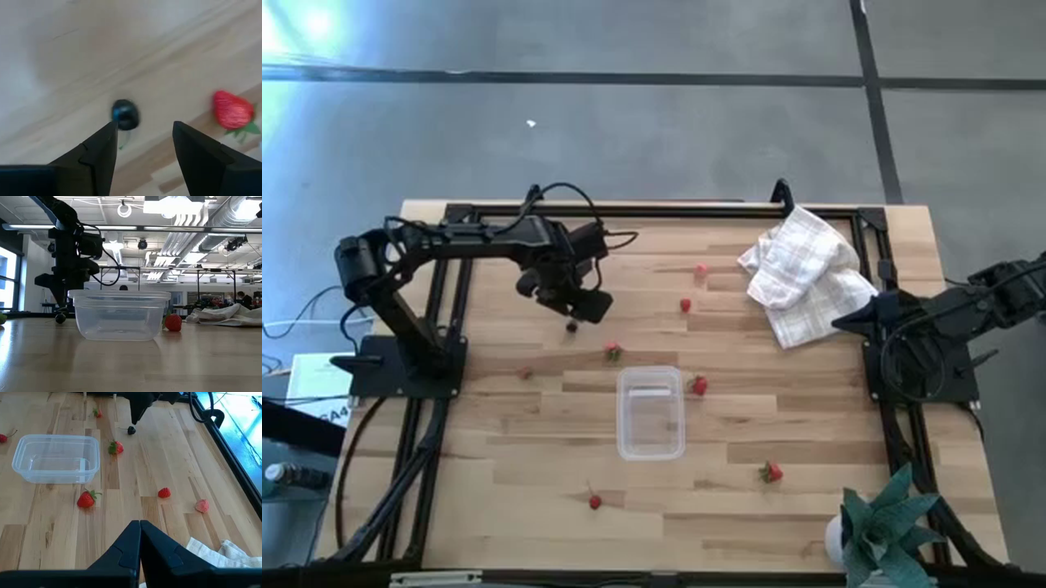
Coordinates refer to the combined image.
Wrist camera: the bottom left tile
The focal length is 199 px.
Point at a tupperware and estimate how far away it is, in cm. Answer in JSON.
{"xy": [55, 459], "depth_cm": 48.4}
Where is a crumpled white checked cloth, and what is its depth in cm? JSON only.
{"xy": [222, 555], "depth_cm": 37.9}
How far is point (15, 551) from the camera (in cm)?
33.8
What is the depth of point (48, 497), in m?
0.414
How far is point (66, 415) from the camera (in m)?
0.605
